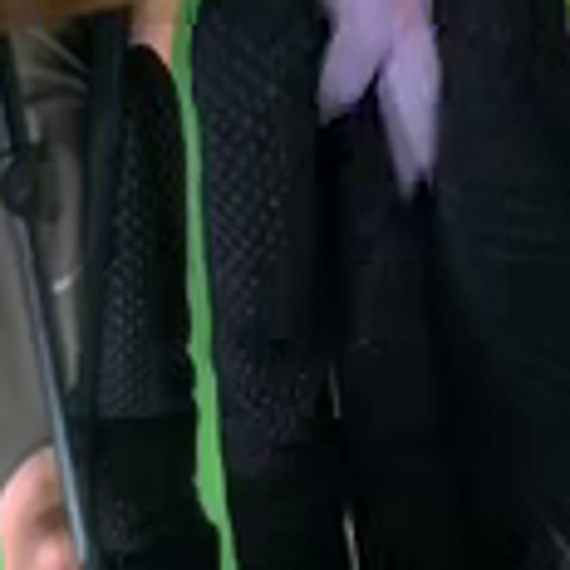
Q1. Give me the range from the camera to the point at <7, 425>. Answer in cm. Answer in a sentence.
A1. In camera coordinates, the point at <7, 425> has a depth of 78cm.

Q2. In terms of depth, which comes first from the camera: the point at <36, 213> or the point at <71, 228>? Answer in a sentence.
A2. In the comparison between the point at <36, 213> and the point at <71, 228>, the closer to the camera is the point at <36, 213>.

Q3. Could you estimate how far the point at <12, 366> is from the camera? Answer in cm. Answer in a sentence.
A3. The z-distance from the camera to the point at <12, 366> is 78cm.

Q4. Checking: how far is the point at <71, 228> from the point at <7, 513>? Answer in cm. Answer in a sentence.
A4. As the crow flies, the point at <71, 228> to the point at <7, 513> is 24cm.

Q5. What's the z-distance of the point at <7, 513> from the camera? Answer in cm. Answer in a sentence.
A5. The point at <7, 513> has a depth from the camera of 79cm.

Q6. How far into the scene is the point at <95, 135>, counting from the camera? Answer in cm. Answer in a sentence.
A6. Looking through the camera, the point at <95, 135> is about 75cm away.

